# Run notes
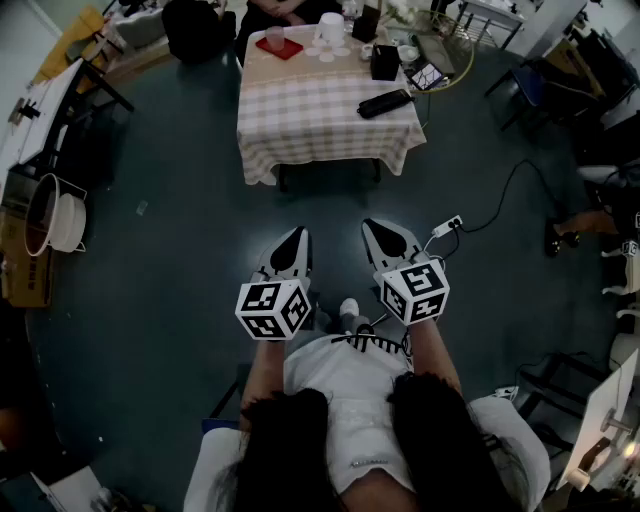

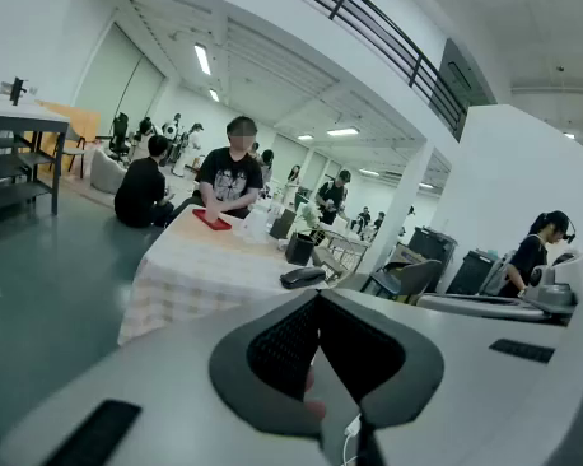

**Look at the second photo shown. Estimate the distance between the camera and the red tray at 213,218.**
0.89 m

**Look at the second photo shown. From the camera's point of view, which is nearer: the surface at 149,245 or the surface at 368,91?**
the surface at 149,245

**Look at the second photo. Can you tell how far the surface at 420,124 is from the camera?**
2.13 m

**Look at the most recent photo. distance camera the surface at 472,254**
1.73 m

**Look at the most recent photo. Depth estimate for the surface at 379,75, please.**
1.69 m

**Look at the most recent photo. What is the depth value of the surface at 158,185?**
1.57 m

